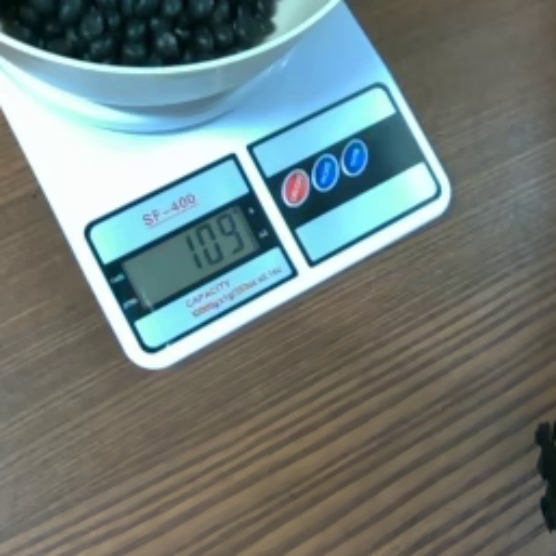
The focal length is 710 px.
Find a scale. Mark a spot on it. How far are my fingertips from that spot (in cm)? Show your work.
Where the fingertips would meet: at (229, 455), depth ≈ 9.5 cm
Scale: at (226, 195), depth ≈ 28.0 cm
Forward = object depth - fingertip depth = 28.0 - 9.5 = 18.5 cm
Right of the fingertips ≈ -0.3 cm
Down from the fingertips ≈ -3.8 cm
Total distance = sqrt(forward^2 + right^2 + down^2) = sqrt(18.5^2 + (-0.3)^2 + (-3.8)^2) = 18.9 cm
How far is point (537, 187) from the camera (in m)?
0.322
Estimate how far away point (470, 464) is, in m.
0.284
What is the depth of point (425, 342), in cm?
29.5
